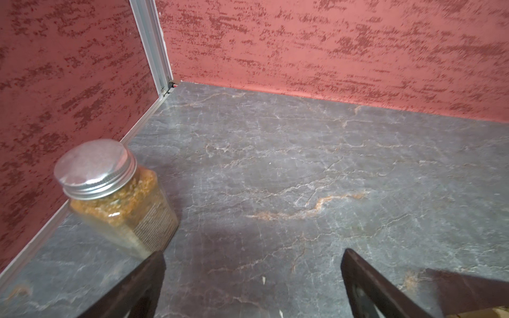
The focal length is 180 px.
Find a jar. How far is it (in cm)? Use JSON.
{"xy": [114, 191], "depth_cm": 12.2}
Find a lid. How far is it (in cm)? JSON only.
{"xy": [94, 169], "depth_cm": 11.7}
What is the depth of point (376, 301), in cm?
6.8
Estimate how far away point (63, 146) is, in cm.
26.0
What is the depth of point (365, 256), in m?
0.203
